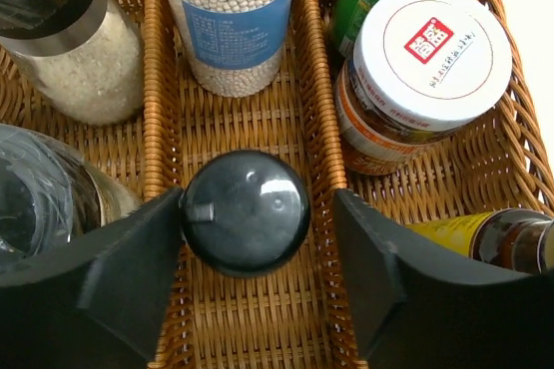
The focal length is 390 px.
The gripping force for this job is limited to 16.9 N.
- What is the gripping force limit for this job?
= 16.9 N
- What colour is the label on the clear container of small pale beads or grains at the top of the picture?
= The label is blue.
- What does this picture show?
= A dark gripper reaches over a divided woven basket holding various jars and bottles, with a round, glossy black object between its fingers.
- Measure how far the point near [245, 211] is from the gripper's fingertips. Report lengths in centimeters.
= 3.1
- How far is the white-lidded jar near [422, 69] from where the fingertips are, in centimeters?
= 8.1
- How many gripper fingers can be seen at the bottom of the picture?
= Two fingers
